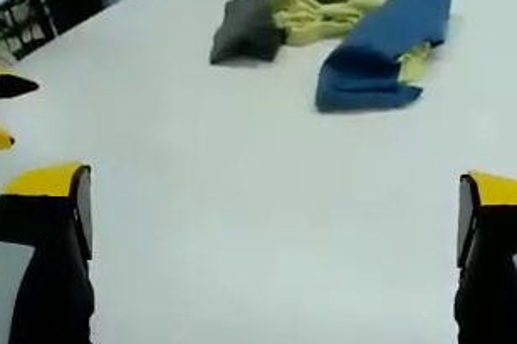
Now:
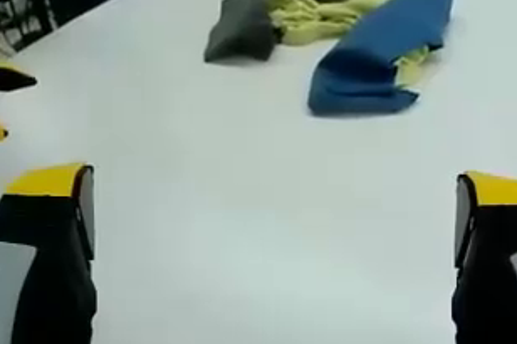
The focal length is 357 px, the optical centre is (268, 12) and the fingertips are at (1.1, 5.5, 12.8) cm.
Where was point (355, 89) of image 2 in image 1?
[359, 85]
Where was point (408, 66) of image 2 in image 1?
[411, 62]
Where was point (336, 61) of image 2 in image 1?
[340, 59]
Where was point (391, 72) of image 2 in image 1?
[395, 68]
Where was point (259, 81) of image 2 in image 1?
[264, 81]
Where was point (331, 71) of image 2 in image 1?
[336, 69]
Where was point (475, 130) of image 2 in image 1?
[478, 122]
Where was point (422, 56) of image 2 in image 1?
[424, 52]
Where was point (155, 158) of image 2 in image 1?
[163, 159]
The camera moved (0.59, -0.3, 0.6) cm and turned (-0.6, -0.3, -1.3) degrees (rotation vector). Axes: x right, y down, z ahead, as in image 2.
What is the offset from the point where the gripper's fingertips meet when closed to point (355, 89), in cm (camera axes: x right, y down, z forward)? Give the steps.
Same point in image 1: (359, 85)
Lens distortion: small
Corrected for the turn = (359, 85) rotated by (0.6, 0.3, 1.3) degrees = (359, 83)
Parallax in y = 83 - 89 = -6 px, too small to triangulate
Depth by eye ~ 31.2 cm
Right of the camera ~ 7.9 cm
Down from the camera ~ 7.0 cm
From the fingertips = (right, down, depth) - fingertips = (7.9, 7.0, 31.2) - (1.1, 5.5, 12.8) = (6.8, 1.5, 18.4) cm
Is that point where the fingertips would close? no
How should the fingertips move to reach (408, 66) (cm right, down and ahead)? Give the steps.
Same point in image 1: (411, 62)
Lens distortion: small
Corrected for the turn = (411, 62) rotated by (0.6, 0.3, 1.3) degrees = (412, 62)
Parallax in x = 412 - 408 = 4 px, too small to triangulate
Depth by eye ~ 33.5 cm
Right of the camera ~ 14.1 cm
Down from the camera ~ 5.4 cm
From the fingertips = (right, down, depth) - fingertips = (14.1, 5.4, 33.5) - (1.1, 5.5, 12.8) = (13.0, -0.1, 20.7) cm
Is that point where the fingertips would close? no
